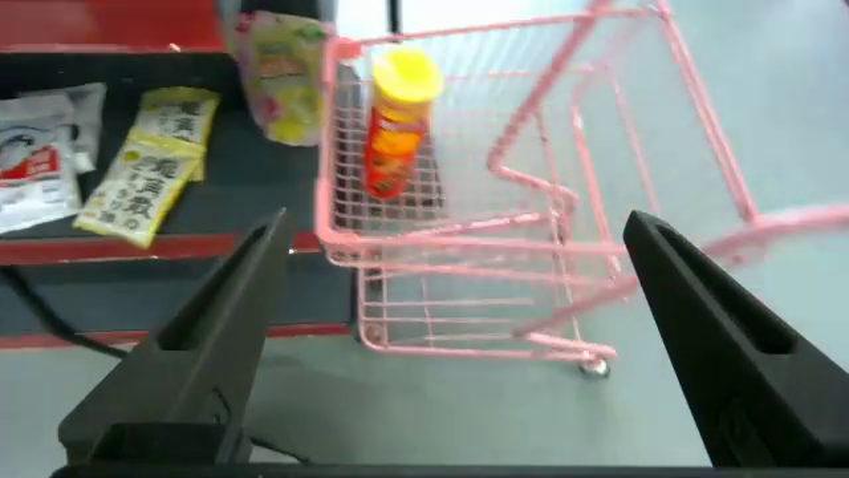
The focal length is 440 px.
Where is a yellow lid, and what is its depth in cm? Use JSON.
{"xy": [405, 72], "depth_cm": 43.9}
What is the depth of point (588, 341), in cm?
114.4
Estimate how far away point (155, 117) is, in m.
0.752
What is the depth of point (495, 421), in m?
1.064
